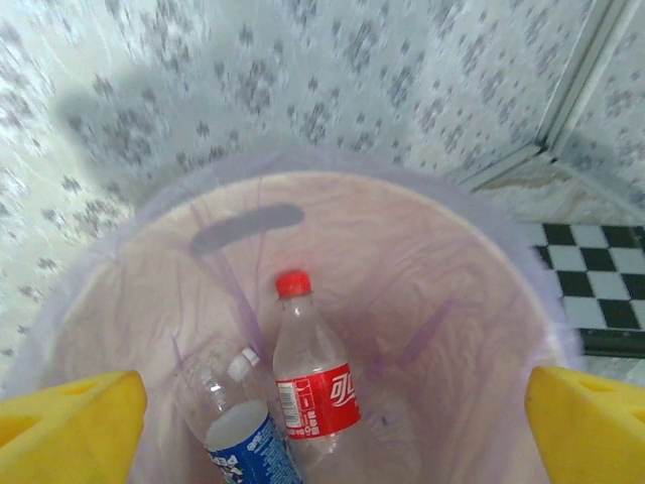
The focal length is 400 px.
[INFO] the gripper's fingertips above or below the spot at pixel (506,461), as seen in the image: above
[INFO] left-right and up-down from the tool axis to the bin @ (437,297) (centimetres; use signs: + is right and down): +7.8, +9.1
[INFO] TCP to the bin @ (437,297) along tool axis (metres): 0.179
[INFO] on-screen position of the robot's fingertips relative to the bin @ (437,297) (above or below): below
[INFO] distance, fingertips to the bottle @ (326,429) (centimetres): 23.0
